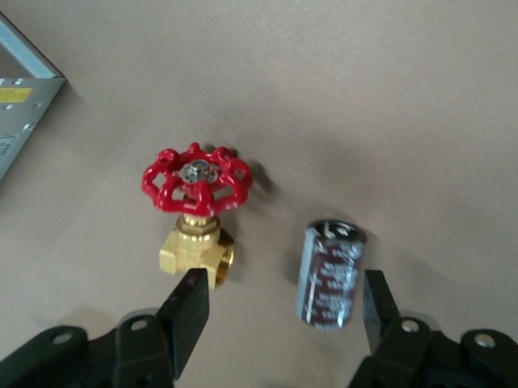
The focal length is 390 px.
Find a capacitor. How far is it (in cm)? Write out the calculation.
Location: (335, 243)
Edge pixels: (321, 328), (338, 220)
Size in the image = sqrt((338 - 321)^2 + (328 - 220)^2) = 109 px
Real size: about 5.3 cm
Depth = focal length * real size / size in the image = 390 * 5.3 / 109 = 19.0 cm
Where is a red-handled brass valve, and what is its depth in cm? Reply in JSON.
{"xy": [207, 184], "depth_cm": 17.5}
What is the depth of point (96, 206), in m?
0.239
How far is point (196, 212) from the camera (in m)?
0.170
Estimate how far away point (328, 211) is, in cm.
20.4
